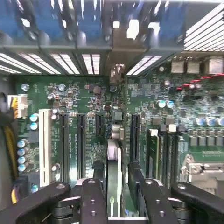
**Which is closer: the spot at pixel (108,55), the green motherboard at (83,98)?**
The spot at pixel (108,55), I think.

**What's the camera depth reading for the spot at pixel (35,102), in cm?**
It's about 20.7 centimetres away.

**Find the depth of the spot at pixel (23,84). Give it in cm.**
About 20.5 centimetres.

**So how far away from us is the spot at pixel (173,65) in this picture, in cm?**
Approximately 20.1 centimetres.

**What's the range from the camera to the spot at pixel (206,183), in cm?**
Somewhere near 22.3 centimetres.

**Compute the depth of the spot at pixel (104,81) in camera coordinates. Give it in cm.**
Roughly 21.2 centimetres from the viewpoint.

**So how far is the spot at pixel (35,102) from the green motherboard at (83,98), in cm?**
Approximately 5.5 centimetres.

